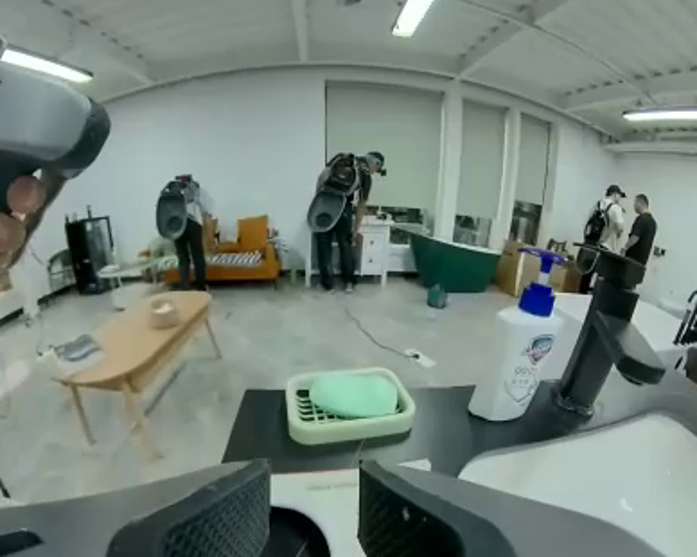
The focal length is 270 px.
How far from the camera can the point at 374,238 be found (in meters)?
3.129

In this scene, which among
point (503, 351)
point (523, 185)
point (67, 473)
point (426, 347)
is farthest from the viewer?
point (523, 185)

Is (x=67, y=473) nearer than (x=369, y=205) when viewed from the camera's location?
Yes

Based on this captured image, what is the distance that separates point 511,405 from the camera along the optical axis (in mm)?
240

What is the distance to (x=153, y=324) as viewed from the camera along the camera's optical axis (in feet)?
3.304

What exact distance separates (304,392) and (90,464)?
49.58 inches

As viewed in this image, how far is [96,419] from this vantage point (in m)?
0.881

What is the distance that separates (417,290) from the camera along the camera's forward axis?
3.179 metres

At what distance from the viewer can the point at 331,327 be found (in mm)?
2135

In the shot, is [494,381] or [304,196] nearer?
[494,381]

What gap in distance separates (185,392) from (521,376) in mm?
1527

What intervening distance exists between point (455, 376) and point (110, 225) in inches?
173.17

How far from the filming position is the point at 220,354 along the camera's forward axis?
63.73 inches

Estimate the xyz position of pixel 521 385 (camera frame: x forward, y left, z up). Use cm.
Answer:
(23.4, -17.2, -9.6)

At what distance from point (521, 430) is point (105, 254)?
4280 millimetres

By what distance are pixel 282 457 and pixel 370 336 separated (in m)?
1.876

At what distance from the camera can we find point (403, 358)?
1766 millimetres

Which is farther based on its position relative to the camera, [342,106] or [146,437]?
[342,106]

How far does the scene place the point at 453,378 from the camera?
5.164 feet

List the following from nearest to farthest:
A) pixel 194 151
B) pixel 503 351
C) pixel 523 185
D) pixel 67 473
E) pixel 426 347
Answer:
pixel 503 351 < pixel 67 473 < pixel 426 347 < pixel 194 151 < pixel 523 185

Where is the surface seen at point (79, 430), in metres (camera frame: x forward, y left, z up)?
(0.790, 1.290, -0.683)

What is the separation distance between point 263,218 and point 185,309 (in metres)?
2.202

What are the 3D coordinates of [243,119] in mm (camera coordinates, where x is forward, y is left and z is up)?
(3036, 1205, 1994)
